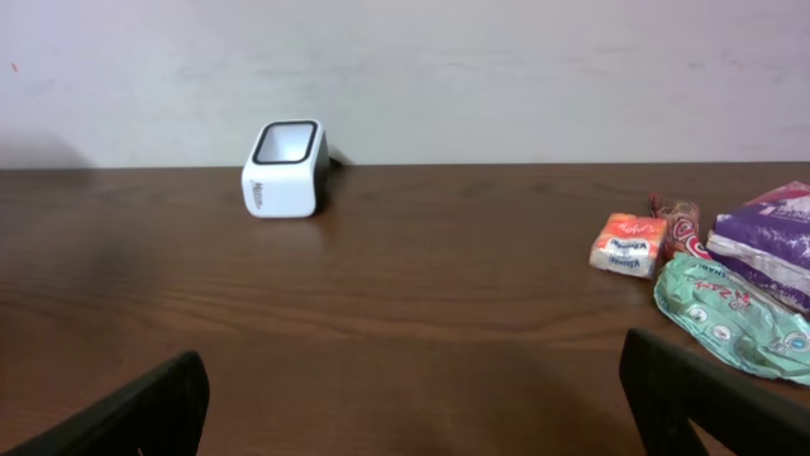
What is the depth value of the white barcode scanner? approx. 477 mm
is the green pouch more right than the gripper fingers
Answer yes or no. yes
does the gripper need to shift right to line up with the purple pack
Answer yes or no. yes
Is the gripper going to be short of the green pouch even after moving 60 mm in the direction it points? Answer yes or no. yes
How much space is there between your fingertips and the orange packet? approx. 335 mm
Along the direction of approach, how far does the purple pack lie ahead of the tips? approx. 228 mm
